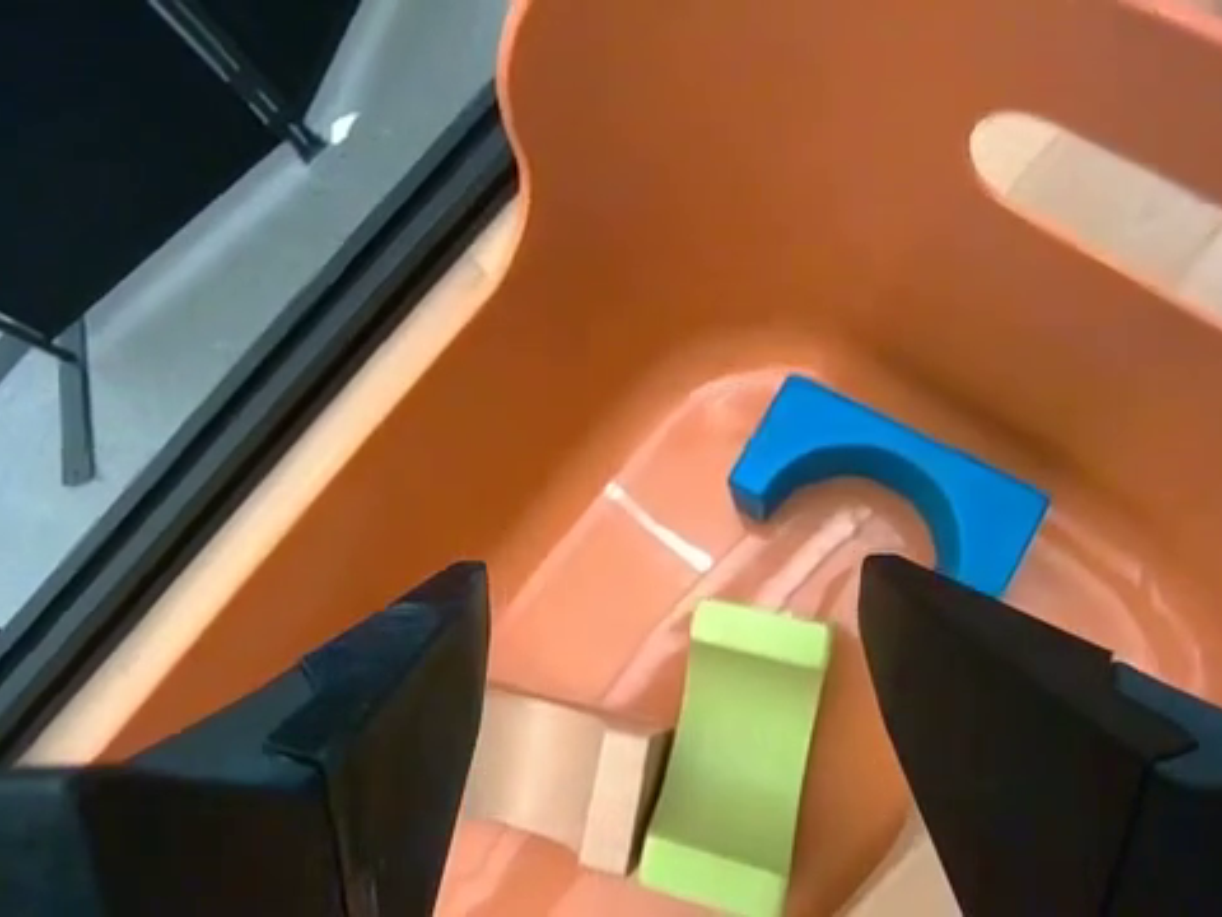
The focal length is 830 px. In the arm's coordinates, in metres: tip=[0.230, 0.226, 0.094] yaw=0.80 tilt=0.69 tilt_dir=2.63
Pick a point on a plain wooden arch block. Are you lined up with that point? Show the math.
Plain wooden arch block: pixel (568, 765)
Spot straight below the gripper: (713, 658)
Gap right in the image ≈ -0.033 m
Gap up in the image ≈ -0.022 m
Image right, in the arm's axes = (cos(yaw), sin(yaw)) = (cos(0.80), sin(0.80)) = (0.697, 0.717)
Image up, in the arm's axes = (-sin(yaw), cos(yaw)) = (-0.717, 0.697)
Move = gap right × image right + gap up × image up = -0.033 × (0.697, 0.717) + (-0.022) × (-0.717, 0.697) = (-0.007, -0.039) m
Goal = tip + move = (0.230, 0.226) + (-0.007, -0.039) = (0.223, 0.187) m
Distance to move = √((-0.007)² + (-0.039)²) = 0.040 m
Lined up (within 0.02 m)? 0.040 ≥ 0.02, so no
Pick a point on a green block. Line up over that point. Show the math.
Green block: pixel (716, 862)
Spot straight below the gripper: (713, 658)
Gap right in the image ≈ -0.001 m
Gap up in the image ≈ -0.041 m
Image right, in the arm's axes = (cos(yaw), sin(yaw)) = (cos(0.80), sin(0.80)) = (0.697, 0.717)
Image up, in the arm's axes = (-sin(yaw), cos(yaw)) = (-0.717, 0.697)
Move = gap right × image right + gap up × image up = -0.001 × (0.697, 0.717) + (-0.041) × (-0.717, 0.697) = (0.029, -0.029) m
Goal = tip + move = (0.230, 0.226) + (0.029, -0.029) = (0.259, 0.197) m
Distance to move = √(0.029² + (-0.029)²) = 0.041 m
Lined up before the move (within 0.02 m)? 0.041 ≥ 0.02, so no
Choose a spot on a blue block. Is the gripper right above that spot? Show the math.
Blue block: pixel (823, 436)
Spot straight below the gripper: (713, 658)
Gap right in the image ≈ 0.027 m
Gap up in the image ≈ 0.046 m
Image right, in the arm's axes = (cos(yaw), sin(yaw)) = (cos(0.80), sin(0.80)) = (0.697, 0.717)
Image up, in the arm's axes = (-sin(yaw), cos(yaw)) = (-0.717, 0.697)
Move = gap right × image right + gap up × image up = 0.027 × (0.697, 0.717) + 0.046 × (-0.717, 0.697) = (-0.014, 0.051) m
Goal = tip + move = (0.230, 0.226) + (-0.014, 0.051) = (0.216, 0.277) m
Distance to move = √((-0.014)² + 0.051²) = 0.053 m
Lined up (within 0.02 m)? 0.053 ≥ 0.02, so no
